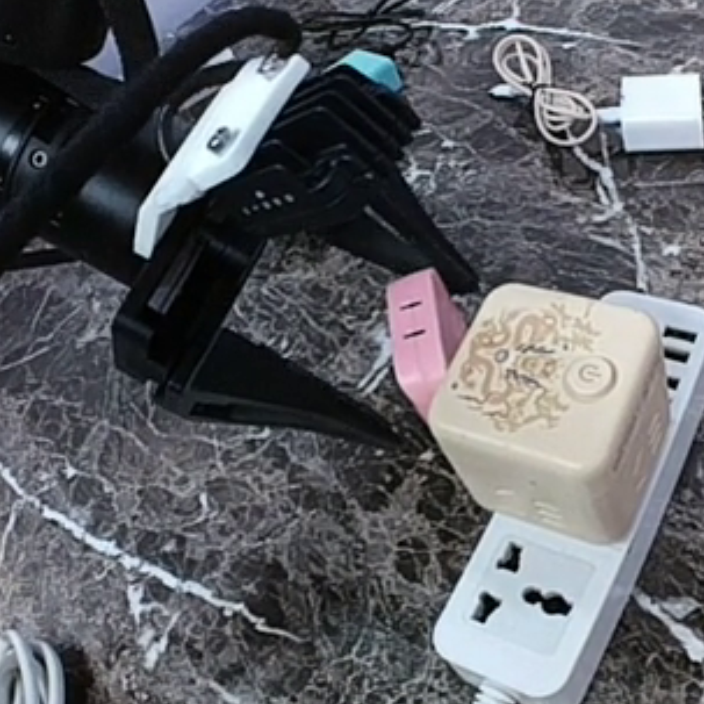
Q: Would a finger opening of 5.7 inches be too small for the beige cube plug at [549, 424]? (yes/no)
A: no
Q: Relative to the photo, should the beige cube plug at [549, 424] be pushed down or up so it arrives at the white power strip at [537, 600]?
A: down
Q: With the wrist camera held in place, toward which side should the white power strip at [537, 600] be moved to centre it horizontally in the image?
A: left
